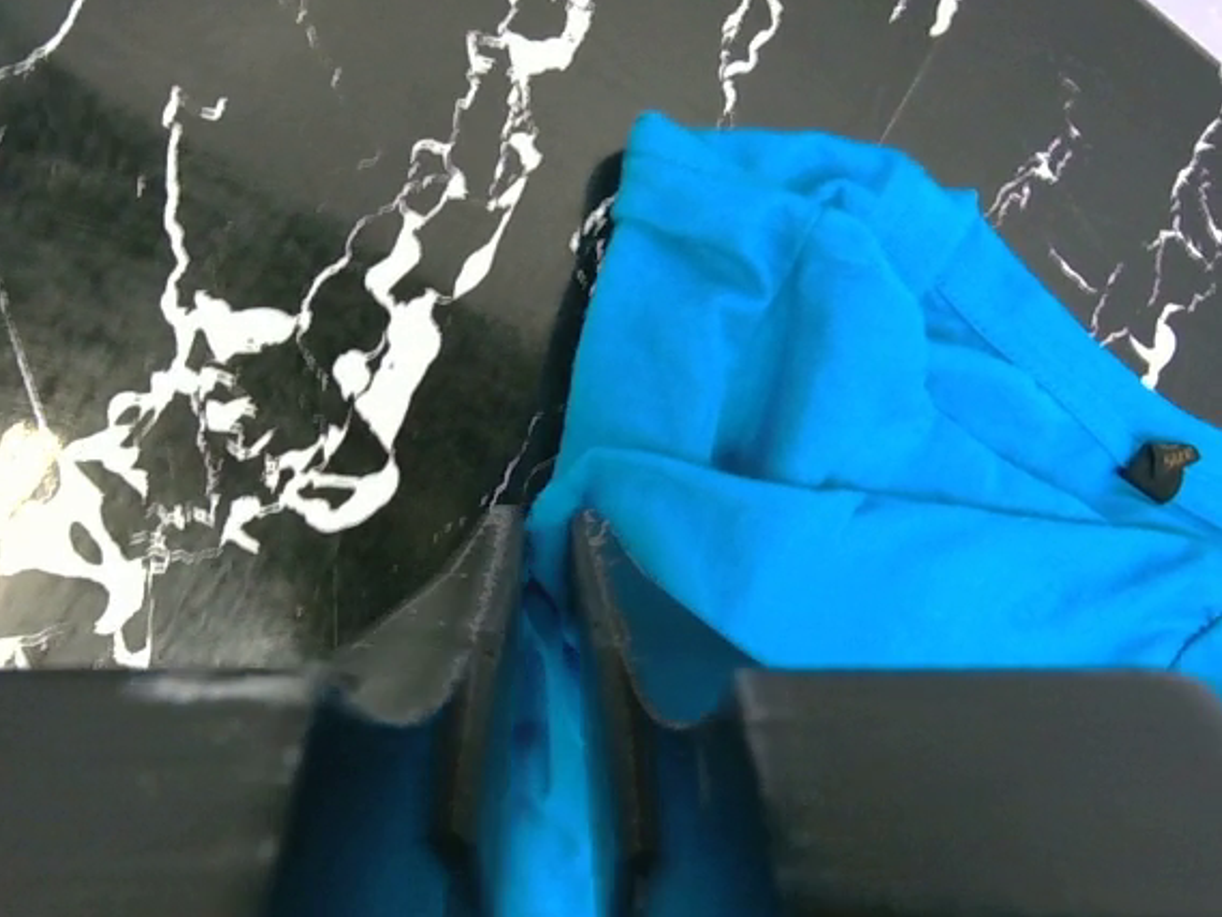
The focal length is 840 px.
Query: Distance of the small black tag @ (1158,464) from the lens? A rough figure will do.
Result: 8 inches
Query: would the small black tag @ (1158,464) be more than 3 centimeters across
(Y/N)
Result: N
